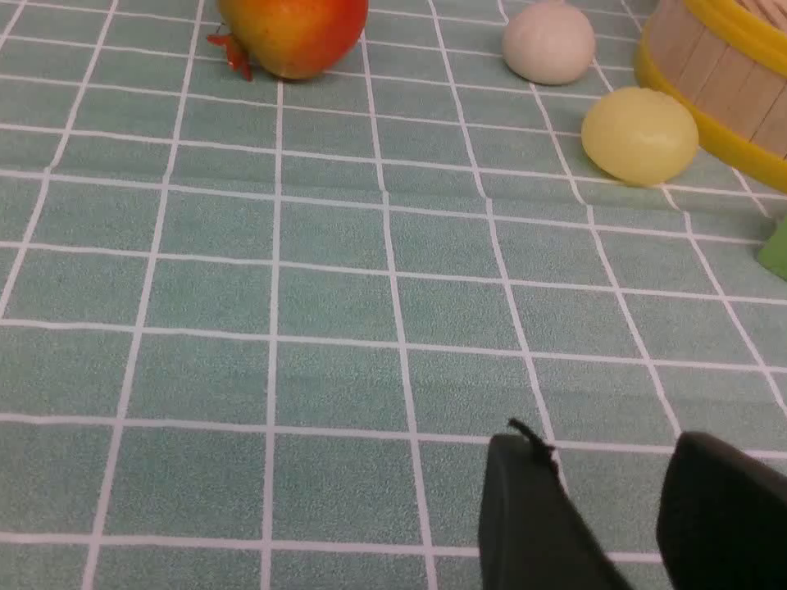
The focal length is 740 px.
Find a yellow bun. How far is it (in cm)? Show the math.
Pixel: (639, 135)
Edge pixels: (587, 111), (692, 160)
Size in pixels = sqrt((692 - 587)**2 + (160 - 111)**2) = 116 px
Actual size ~ 5.3 cm
Depth = focal length * actual size / size in pixels = 740 * 5.3 / 116 = 33.8 cm
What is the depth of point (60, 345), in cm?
24.9
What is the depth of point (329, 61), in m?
0.368
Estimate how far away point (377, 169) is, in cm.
34.5
